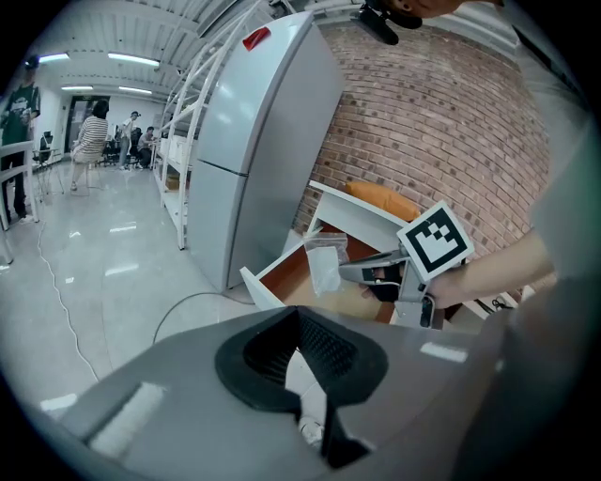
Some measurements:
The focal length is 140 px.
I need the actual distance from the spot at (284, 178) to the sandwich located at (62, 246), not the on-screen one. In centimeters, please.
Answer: not in frame
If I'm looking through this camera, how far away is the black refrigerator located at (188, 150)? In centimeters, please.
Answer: no black refrigerator in this image
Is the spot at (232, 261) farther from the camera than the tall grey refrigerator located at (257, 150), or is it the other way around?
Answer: the spot at (232, 261)
